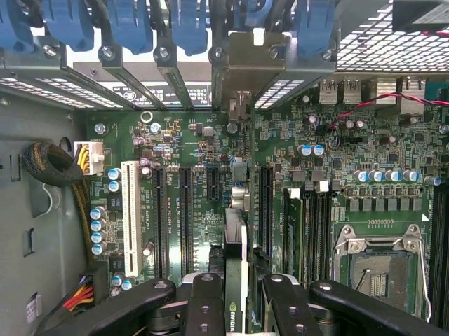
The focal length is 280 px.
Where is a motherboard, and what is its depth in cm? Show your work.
Location: (334, 202)
Endpoints: (92, 224), (433, 199)
Size in pixels = √((433 − 92)² + (224 − 199)²) = 342 px
Real size ≈ 27.0 cm
Distance = focal length × real size ÷ size in pixels = 280 × 27.0 ÷ 342 = 22.1 cm
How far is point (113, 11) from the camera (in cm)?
8.4
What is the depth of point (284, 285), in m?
0.102
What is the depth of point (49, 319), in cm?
16.0
